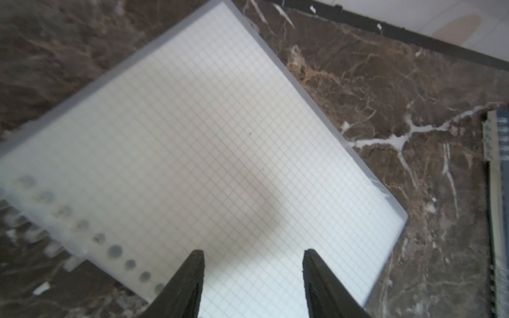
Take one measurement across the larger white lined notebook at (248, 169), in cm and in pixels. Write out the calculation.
Actual size ≈ 16.1 cm
Endpoints: (117, 279), (320, 110)
Size in the image = √((320 − 117)² + (279 − 110)²) = 264 px
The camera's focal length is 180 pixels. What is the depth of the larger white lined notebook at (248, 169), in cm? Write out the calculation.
Distance = focal length × actual size / size in the image = 180 × 16.1 / 264 = 11.0 cm
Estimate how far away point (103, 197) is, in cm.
9.5
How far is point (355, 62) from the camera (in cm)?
15.4
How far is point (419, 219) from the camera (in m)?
0.160
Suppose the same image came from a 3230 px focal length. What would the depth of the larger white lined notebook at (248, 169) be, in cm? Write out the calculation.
Distance = focal length × actual size / size in the image = 3230 × 16.1 / 264 = 197.0 cm
